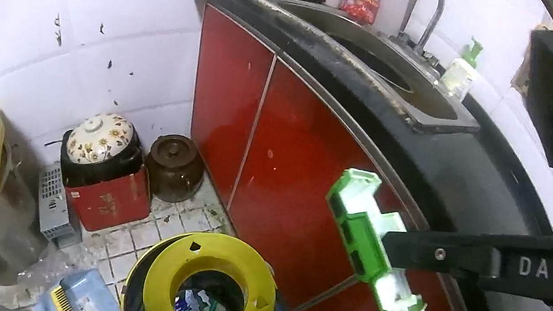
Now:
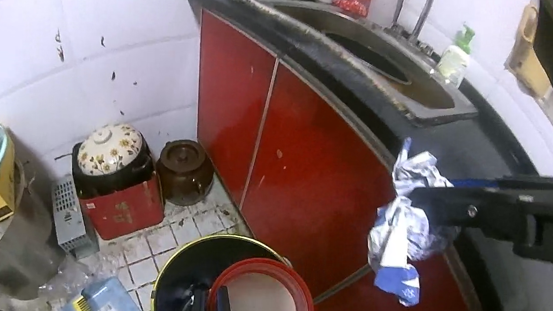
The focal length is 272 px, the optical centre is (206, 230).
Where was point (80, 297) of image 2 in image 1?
[58, 287]
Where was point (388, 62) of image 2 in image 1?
[391, 70]
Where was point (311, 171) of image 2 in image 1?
[301, 173]
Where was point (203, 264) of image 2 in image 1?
hidden
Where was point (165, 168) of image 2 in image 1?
[154, 163]
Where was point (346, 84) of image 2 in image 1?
[343, 82]
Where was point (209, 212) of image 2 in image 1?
[196, 211]
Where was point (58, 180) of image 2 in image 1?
[46, 167]
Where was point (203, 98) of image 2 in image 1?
[199, 93]
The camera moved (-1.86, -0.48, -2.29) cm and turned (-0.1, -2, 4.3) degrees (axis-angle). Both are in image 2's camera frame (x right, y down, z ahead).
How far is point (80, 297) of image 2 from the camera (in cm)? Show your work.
In image 1: (58, 287)
Lens distortion: too large to triangulate
Estimated depth ≈ 79.1 cm
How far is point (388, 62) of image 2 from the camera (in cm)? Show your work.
In image 1: (391, 70)
Lens distortion: too large to triangulate
Estimated depth ≈ 45.8 cm
